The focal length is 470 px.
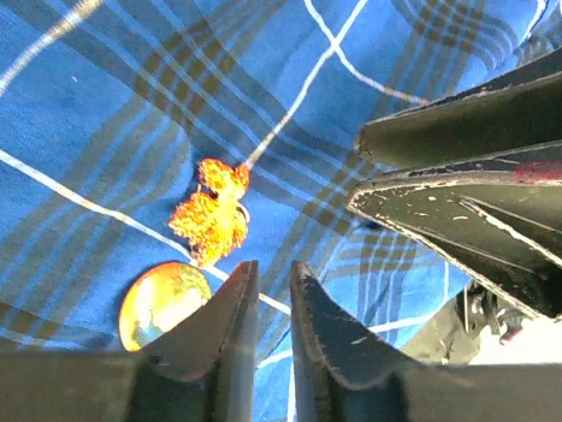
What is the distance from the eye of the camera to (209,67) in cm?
18.5

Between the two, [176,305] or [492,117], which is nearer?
[492,117]

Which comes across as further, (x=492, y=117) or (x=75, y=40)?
(x=492, y=117)

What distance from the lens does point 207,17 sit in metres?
0.164

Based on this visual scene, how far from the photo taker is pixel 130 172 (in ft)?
0.564

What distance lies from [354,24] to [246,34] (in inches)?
2.47

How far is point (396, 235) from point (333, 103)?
8.4 centimetres

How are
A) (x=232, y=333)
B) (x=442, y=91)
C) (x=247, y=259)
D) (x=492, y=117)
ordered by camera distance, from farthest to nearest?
(x=442, y=91) → (x=247, y=259) → (x=492, y=117) → (x=232, y=333)

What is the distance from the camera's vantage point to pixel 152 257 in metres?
0.186

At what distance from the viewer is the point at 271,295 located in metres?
0.222

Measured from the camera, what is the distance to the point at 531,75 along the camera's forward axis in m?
0.153

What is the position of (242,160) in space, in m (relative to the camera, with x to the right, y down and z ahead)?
(-0.017, -0.022, 0.204)

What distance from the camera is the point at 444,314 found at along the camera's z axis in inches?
14.05

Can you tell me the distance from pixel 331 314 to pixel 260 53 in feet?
0.436

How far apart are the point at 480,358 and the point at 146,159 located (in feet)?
1.203

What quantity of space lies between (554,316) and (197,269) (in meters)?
0.134

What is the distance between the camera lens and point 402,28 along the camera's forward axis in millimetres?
245

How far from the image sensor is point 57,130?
0.153 meters

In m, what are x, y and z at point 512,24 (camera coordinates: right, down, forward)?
(0.138, -0.112, 0.282)

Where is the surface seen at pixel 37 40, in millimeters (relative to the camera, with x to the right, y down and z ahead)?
(-66, -47, 125)

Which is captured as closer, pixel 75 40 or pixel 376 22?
pixel 75 40

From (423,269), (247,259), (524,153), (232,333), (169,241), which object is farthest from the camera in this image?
(423,269)

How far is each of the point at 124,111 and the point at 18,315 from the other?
0.079m
